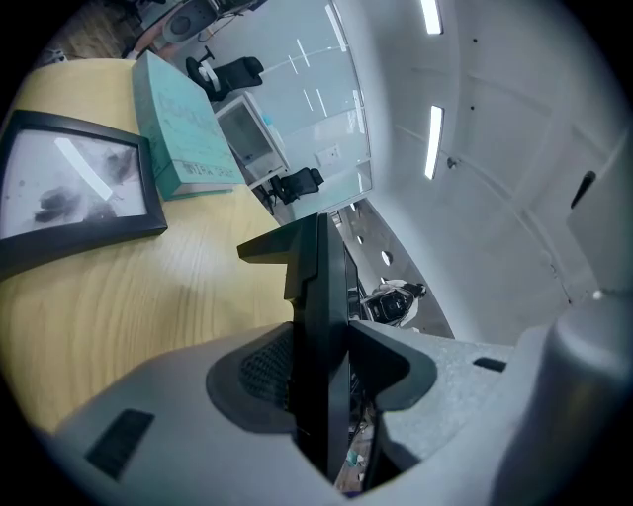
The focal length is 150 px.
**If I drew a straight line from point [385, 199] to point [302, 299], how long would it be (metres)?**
4.104 metres

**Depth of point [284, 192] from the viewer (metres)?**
2.339 metres

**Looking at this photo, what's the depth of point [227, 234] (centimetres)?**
21.5 centimetres

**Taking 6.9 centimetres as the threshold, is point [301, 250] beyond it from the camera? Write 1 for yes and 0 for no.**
1

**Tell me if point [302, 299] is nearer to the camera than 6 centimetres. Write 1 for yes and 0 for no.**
0

